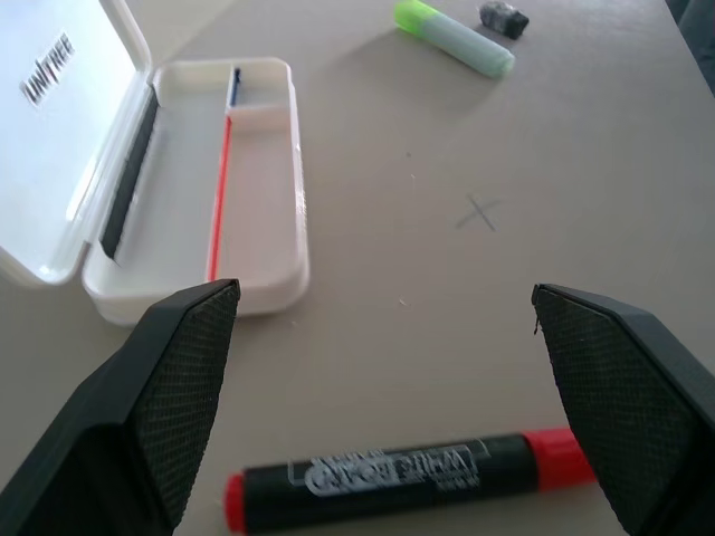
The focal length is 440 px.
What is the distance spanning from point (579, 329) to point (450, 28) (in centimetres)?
30.5

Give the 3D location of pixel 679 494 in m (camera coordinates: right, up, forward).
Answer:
(0.045, -0.031, 0.060)

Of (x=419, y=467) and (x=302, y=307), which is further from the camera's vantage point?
(x=302, y=307)

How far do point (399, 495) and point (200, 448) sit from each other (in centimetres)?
8.3

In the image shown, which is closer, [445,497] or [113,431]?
[113,431]

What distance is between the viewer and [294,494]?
13.7 cm

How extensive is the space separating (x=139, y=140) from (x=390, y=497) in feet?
0.742

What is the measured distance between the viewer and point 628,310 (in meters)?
0.078

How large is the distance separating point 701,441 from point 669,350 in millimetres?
16

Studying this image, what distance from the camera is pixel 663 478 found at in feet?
0.203

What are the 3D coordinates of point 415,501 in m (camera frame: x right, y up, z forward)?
(0.018, -0.074, 0.138)

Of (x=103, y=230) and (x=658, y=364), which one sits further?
(x=103, y=230)

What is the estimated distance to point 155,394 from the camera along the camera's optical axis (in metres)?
0.063

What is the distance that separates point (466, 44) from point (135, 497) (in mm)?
338

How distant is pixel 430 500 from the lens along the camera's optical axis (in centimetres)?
13.9

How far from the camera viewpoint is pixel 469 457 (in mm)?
145

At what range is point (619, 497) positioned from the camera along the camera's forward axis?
71 millimetres

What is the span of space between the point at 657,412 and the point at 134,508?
0.253 ft

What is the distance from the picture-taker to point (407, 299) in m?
0.199

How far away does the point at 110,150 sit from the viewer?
227mm

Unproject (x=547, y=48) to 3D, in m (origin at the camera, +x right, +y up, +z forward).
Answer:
(0.154, 0.178, 0.352)

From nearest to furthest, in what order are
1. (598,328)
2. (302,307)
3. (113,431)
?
1. (113,431)
2. (598,328)
3. (302,307)

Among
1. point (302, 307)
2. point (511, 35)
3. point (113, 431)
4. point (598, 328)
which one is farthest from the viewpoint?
point (511, 35)
